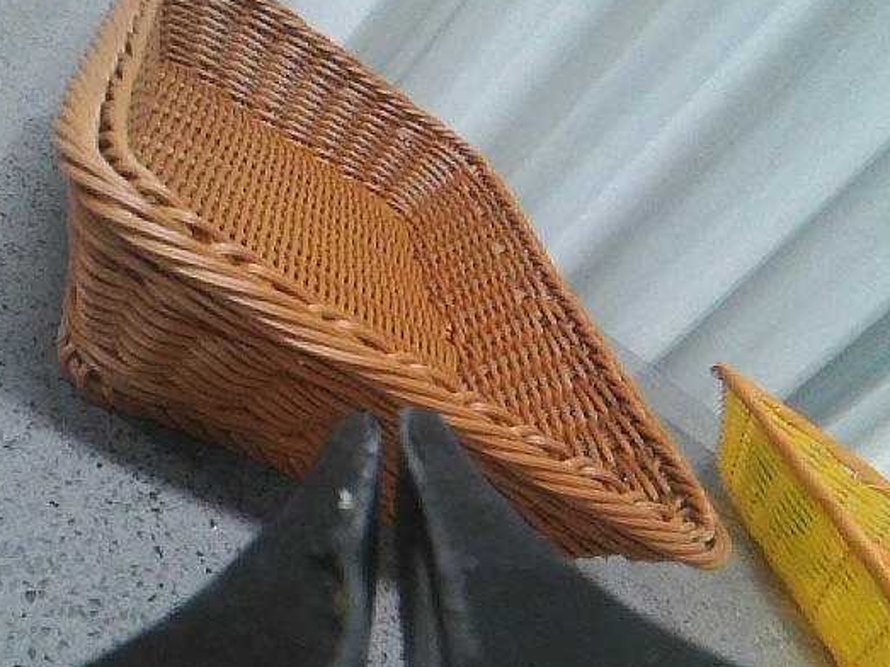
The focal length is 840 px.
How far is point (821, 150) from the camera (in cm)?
73.9
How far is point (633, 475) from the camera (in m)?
0.31
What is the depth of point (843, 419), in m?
0.85
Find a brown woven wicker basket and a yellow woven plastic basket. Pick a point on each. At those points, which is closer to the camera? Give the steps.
Brown woven wicker basket: pixel (302, 256), depth ≈ 36.9 cm
Yellow woven plastic basket: pixel (846, 538), depth ≈ 44.5 cm
Compare the depths: 36.9 < 44.5
Closer: brown woven wicker basket
